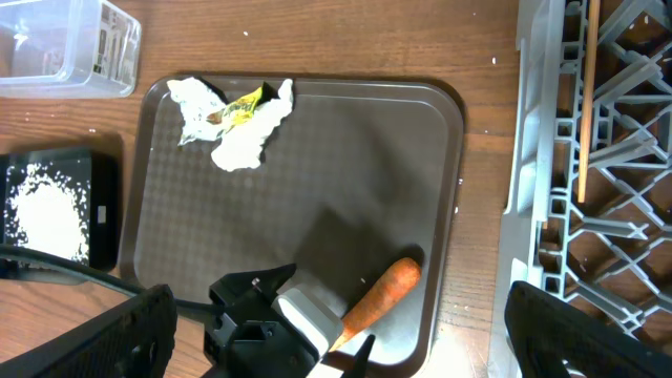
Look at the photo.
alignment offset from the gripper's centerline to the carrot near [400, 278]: 2.4 inches right, 5.4 inches down
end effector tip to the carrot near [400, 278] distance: 9.3 inches
